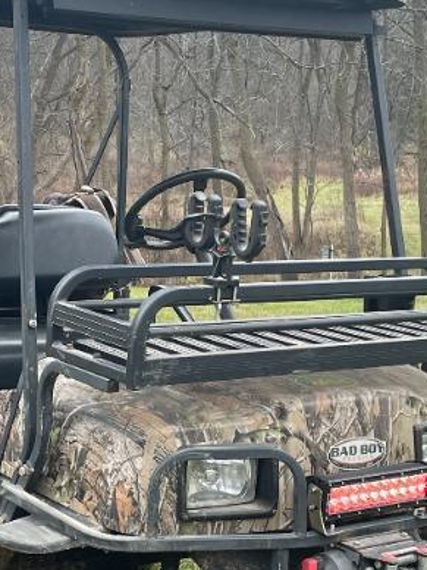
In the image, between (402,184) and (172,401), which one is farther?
(402,184)

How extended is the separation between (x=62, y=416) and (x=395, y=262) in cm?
103

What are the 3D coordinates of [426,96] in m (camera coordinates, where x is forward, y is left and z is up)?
(17.80, -3.12, 2.76)

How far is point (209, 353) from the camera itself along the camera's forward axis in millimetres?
2581

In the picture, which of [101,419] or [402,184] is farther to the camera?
[402,184]

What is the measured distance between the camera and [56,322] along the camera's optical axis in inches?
112

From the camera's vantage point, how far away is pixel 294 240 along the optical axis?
912 inches

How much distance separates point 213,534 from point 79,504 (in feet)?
1.06

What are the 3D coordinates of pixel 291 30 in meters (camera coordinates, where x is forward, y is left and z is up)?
(3.46, -0.22, 0.73)

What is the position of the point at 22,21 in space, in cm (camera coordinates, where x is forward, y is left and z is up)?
(294, 47, 64)

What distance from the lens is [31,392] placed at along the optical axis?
9.46 feet

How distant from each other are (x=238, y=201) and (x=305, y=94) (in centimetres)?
1921

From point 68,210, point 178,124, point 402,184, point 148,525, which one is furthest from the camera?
point 402,184

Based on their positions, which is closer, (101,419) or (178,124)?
(101,419)

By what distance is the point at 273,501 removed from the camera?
275 cm

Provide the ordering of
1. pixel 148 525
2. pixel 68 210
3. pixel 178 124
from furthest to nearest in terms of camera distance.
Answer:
1. pixel 178 124
2. pixel 68 210
3. pixel 148 525

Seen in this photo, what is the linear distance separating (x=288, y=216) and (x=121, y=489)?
988 inches

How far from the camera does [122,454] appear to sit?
268 cm

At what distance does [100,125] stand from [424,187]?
19.7ft

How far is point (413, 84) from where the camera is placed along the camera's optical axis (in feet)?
68.1

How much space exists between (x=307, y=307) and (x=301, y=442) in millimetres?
7910

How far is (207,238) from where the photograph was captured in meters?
2.65

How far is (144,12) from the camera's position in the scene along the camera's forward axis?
10.1 feet
